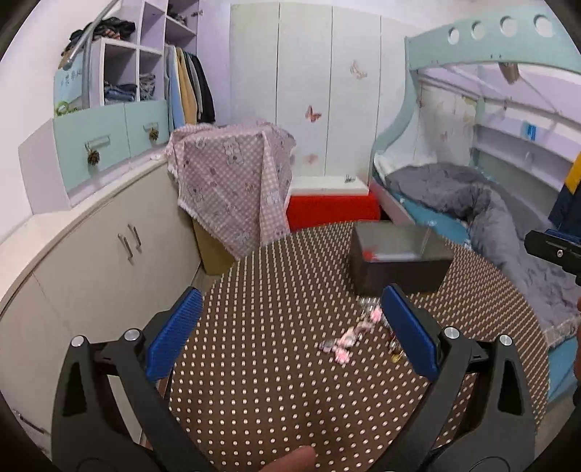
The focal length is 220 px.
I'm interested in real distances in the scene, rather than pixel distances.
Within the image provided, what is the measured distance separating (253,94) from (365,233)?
1.526 m

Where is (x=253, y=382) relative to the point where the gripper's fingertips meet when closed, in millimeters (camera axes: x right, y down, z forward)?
(-39, 126, 56)

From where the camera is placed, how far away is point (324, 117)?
1.538 m

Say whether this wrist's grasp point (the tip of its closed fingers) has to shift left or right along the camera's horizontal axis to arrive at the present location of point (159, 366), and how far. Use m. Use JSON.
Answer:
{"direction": "left", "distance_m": 0.048}

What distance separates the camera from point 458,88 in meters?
1.285

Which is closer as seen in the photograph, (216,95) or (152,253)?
(152,253)

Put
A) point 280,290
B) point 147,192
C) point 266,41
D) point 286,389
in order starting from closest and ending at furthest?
point 286,389 → point 280,290 → point 147,192 → point 266,41

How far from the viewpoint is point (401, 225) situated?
0.333 metres

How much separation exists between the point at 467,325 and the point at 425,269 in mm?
113

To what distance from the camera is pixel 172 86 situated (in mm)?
899

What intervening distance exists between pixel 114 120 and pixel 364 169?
171.2 cm

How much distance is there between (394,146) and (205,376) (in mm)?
1885

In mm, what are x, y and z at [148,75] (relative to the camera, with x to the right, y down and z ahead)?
(-725, -756, 772)

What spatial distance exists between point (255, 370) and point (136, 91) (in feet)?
3.563

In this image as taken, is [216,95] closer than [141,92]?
No

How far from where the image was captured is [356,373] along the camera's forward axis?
196 mm

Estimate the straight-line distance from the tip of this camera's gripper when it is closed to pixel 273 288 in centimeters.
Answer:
19.1

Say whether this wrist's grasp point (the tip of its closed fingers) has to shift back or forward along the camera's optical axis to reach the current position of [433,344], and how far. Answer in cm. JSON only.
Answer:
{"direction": "back", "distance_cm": 7.1}

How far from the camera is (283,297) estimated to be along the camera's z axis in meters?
0.294

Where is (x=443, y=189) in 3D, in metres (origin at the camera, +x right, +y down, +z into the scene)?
(0.933, -0.217, 1.146)

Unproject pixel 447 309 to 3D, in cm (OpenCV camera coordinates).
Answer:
(22.6, 12.2, 25.1)

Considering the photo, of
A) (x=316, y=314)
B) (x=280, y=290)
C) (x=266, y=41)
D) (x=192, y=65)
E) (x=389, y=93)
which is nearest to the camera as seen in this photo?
(x=316, y=314)

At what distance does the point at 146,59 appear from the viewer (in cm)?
71.9

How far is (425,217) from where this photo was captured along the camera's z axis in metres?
1.076

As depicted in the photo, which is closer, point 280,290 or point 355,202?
point 280,290

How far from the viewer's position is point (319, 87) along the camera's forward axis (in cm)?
141.8

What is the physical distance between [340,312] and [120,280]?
2.241ft
